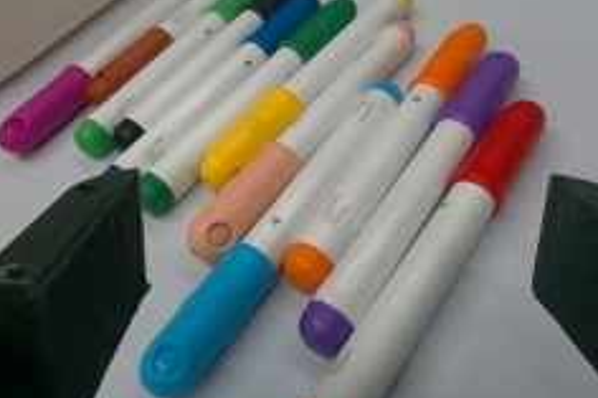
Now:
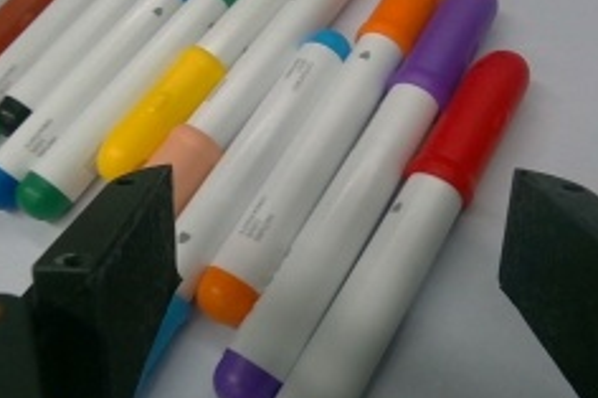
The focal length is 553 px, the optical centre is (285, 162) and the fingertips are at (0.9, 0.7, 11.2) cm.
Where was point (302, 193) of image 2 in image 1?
[369, 193]
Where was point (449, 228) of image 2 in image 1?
[484, 226]
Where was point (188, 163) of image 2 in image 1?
[277, 169]
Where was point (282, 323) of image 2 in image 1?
[356, 282]
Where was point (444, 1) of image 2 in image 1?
[478, 64]
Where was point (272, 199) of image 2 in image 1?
[345, 196]
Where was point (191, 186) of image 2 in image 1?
[279, 185]
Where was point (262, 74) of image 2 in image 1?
[334, 110]
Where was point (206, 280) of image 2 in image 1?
[292, 252]
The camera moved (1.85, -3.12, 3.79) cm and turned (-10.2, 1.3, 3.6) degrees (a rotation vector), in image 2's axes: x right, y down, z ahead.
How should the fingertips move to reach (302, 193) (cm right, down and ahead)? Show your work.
Match in image 1: (369, 193)
Lens distortion: small
With the camera's turn undone = (369, 193) rotated by (10.2, -1.3, -3.6) degrees = (355, 89)
Parallax in y = 89 - 193 = -104 px
Pixels from centre = 89 - 162 = -73 px
Depth = (focal length * move down - pixels from centre * move ahead) / parallax = (553 * (-3.12) - (-73) * 3.79) / (-104) = (-1725.36 - (-276.67)) / (-104) = -1448.69 / (-104) = 13.9 cm
Right of the camera = (x - centre x) * depth / focal length = (302 - 285) * 13.9 / 553 = 0.4 cm
Down from the camera = (y - centre y) * depth / focal length = (193 - 162) * 13.9 / 553 = 0.8 cm
From the fingertips = (right, down, depth) - fingertips = (0.4, 0.8, 13.9) - (0.9, 0.7, 11.2) = (-0.5, 0.1, 2.7) cm
Between the fingers? no
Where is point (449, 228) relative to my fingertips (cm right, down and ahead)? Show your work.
Match in image 1: (484, 226)
Lens distortion: small
With the camera's turn undone = (484, 226) rotated by (10.2, -1.3, -3.6) degrees = (470, 115)
Parallax in y = 115 - 228 = -113 px
Pixels from centre = 115 - 162 = -47 px
Depth = (focal length * move down - pixels from centre * move ahead) / parallax = (553 * (-3.12) - (-47) * 3.79) / (-113) = (-1725.36 - (-178.13)) / (-113) = -1547.23 / (-113) = 13.7 cm
Right of the camera = (x - centre x) * depth / focal length = (449 - 285) * 13.7 / 553 = 4.1 cm
Down from the camera = (y - centre y) * depth / focal length = (228 - 162) * 13.7 / 553 = 1.6 cm
From the fingertips = (right, down, depth) - fingertips = (4.1, 1.6, 13.7) - (0.9, 0.7, 11.2) = (3.2, 0.9, 2.5) cm
Between the fingers? no
